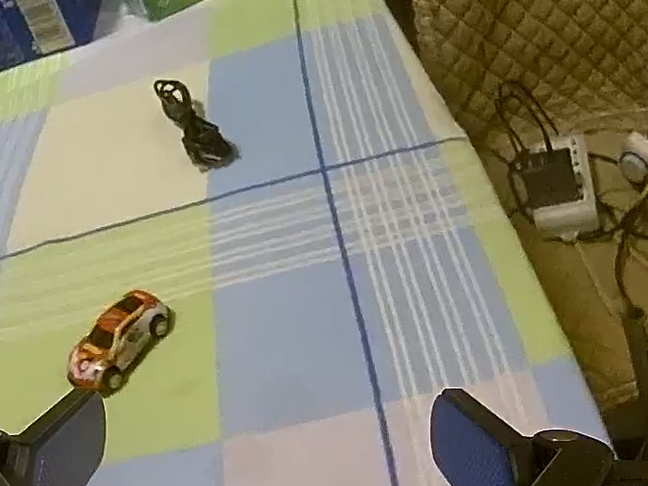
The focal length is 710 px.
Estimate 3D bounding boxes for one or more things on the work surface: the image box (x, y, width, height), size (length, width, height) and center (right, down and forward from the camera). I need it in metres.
- orange toy car: [68, 289, 105, 105]; [0.063, 0.023, 0.022]; [-0.108, 0.054, 0.359] m

